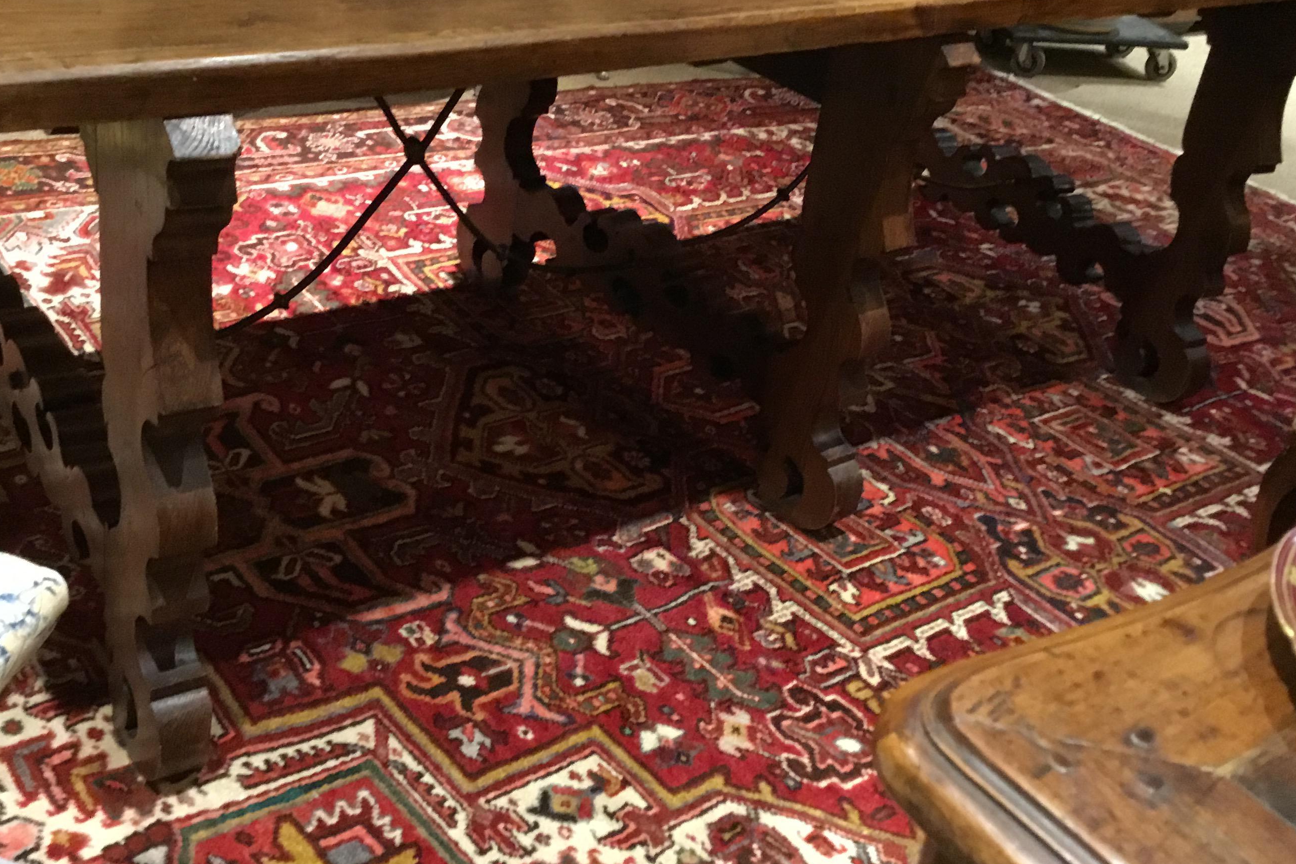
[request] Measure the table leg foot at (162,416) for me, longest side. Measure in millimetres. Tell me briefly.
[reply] Judging from the image, the table leg foot at (162,416) is about 802 mm long.
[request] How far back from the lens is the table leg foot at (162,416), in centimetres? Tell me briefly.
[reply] The table leg foot at (162,416) lies at roughly 263.4 cm from the camera.
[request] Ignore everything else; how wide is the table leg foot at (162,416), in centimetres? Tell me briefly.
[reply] To fit around the table leg foot at (162,416), the fingers should spread 12.7 cm.
